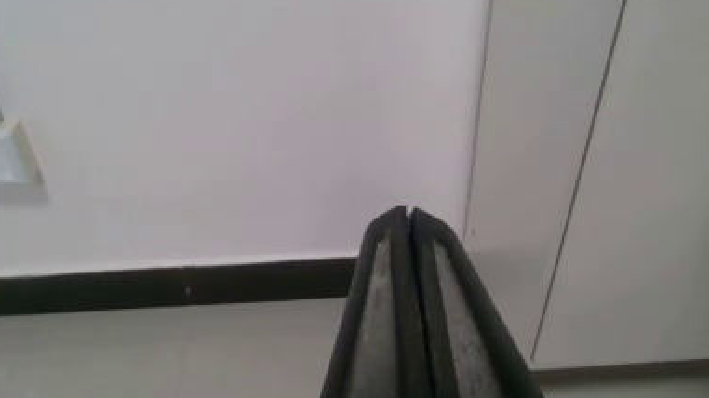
Where along the depth axis is the spot at column 45, row 387, counting from the camera? -> 63.8 cm
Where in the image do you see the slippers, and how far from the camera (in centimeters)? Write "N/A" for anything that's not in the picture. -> N/A
